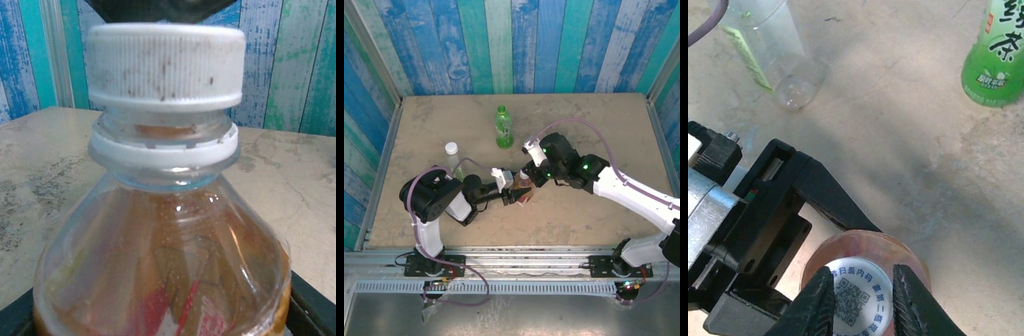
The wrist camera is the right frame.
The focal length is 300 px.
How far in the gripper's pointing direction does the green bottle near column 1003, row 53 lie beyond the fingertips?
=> About 206 mm.
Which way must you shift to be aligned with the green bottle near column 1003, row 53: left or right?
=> Right.
